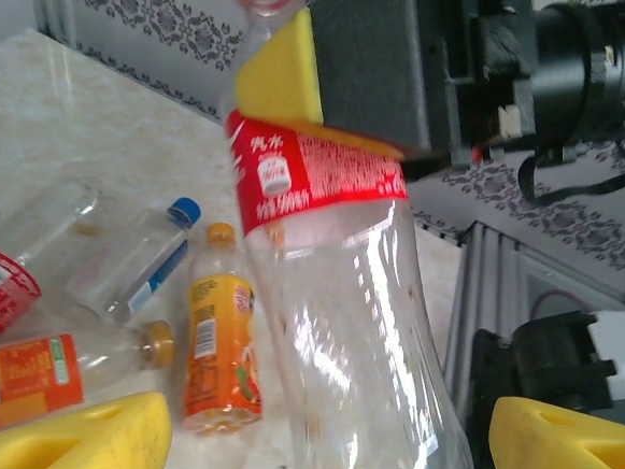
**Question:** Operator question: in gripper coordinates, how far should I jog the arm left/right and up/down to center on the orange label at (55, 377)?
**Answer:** Left 8 inches and down 5 inches

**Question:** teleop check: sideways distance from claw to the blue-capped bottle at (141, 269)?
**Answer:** Left 7 inches

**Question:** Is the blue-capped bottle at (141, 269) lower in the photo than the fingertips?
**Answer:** No

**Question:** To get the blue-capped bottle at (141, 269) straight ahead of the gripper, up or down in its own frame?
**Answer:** Down

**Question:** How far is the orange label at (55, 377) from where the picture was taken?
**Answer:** Around 12 inches

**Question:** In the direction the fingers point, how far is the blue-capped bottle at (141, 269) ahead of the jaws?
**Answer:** Around 11 inches

